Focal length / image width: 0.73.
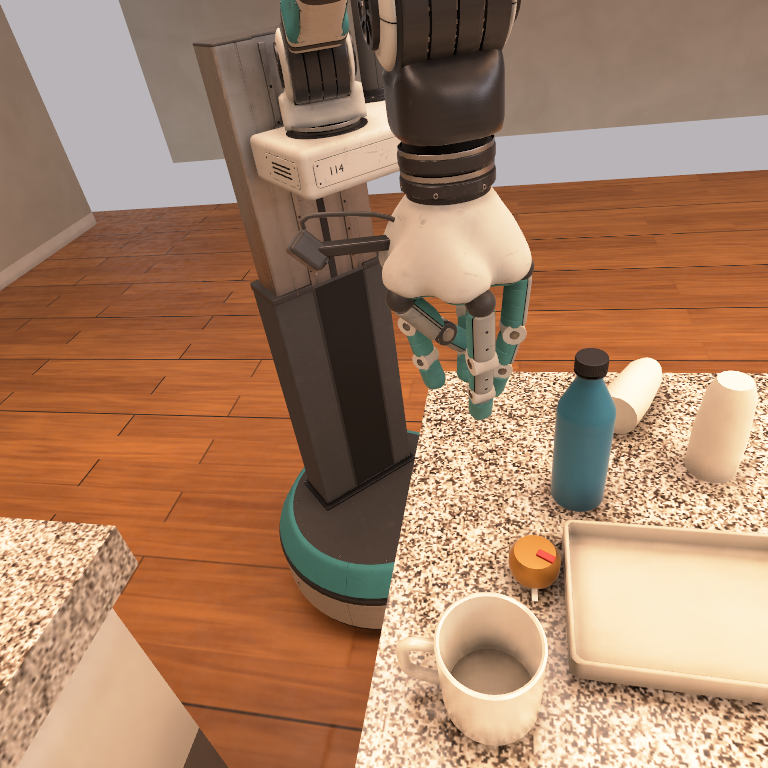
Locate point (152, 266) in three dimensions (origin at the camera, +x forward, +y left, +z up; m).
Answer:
(3.837, 1.557, 0.790)

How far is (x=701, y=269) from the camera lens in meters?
2.905

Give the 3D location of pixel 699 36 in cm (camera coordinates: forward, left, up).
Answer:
(457.4, -252.9, 278.5)

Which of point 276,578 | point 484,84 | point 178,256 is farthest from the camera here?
point 178,256

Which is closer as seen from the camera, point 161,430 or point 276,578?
point 276,578

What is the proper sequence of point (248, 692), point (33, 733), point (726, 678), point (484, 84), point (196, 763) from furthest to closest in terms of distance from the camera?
point (248, 692) → point (196, 763) → point (33, 733) → point (726, 678) → point (484, 84)

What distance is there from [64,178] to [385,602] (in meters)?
4.371

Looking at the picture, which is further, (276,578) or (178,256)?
(178,256)

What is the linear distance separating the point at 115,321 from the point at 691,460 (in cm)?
323.2

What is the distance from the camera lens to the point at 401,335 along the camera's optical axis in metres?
2.758

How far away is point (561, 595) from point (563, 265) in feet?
9.196

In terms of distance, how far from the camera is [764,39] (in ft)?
14.800

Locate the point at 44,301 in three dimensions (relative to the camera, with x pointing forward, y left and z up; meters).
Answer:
(3.599, 2.141, 0.520)

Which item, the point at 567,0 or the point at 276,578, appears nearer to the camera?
the point at 276,578

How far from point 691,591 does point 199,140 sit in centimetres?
631.0

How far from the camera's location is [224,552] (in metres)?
1.846

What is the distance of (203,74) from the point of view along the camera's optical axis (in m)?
1.024

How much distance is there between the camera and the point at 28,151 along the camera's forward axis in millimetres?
4040

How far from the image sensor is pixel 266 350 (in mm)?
2802

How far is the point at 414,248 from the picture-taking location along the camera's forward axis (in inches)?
13.73

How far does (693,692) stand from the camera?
1.599 ft

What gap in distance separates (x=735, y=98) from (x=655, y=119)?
24.22 inches

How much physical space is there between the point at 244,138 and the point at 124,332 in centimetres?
241.3
